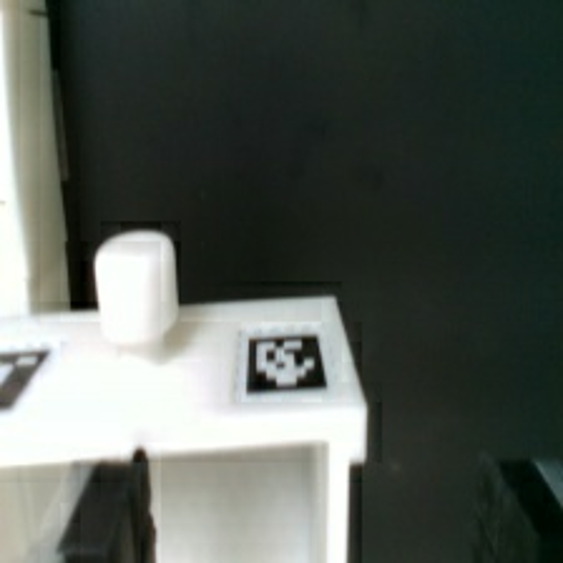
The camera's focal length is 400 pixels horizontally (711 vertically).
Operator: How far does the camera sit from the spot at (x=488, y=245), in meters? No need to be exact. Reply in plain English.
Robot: Approximately 0.18 m.
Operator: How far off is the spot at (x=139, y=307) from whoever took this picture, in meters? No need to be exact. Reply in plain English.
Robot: Somewhere near 0.10 m.
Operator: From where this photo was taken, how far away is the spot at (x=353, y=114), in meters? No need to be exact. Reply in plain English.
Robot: Around 0.17 m.
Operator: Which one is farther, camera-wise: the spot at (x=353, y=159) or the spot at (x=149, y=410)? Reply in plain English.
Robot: The spot at (x=353, y=159) is further away.
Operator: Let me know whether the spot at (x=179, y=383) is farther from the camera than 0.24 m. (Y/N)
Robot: N
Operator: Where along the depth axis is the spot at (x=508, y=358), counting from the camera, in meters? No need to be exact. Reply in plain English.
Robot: About 0.19 m from the camera.
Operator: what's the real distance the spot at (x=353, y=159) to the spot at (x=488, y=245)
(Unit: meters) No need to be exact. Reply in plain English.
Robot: Roughly 0.07 m.
